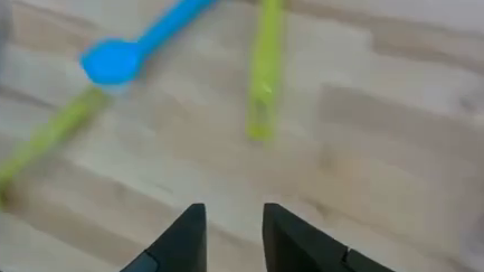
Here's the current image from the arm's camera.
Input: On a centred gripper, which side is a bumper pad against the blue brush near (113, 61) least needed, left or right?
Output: Right
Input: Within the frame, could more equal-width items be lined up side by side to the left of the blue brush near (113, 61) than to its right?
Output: No
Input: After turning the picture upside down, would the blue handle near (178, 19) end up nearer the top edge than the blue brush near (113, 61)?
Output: No
